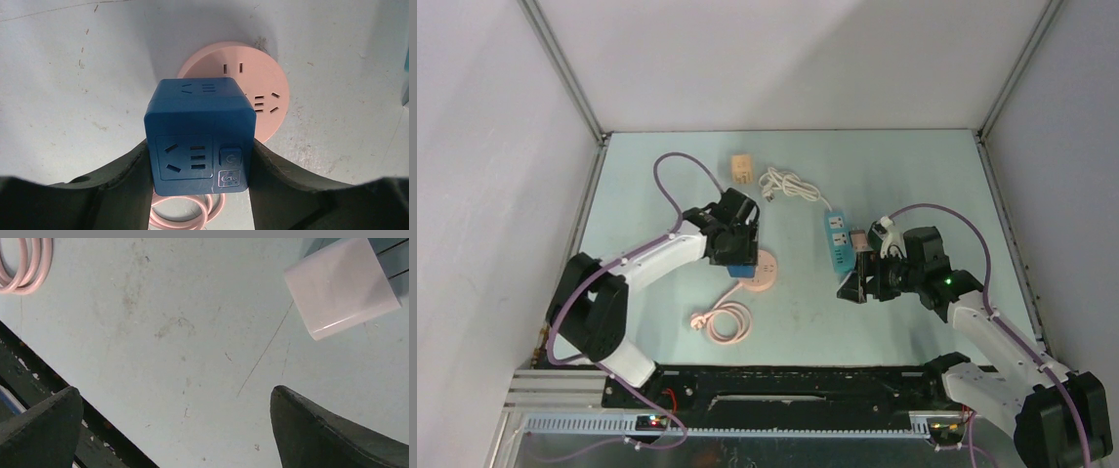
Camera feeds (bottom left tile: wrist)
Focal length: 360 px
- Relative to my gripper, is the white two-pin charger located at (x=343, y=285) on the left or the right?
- right
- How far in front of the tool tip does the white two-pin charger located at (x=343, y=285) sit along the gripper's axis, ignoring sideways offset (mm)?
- 50 mm
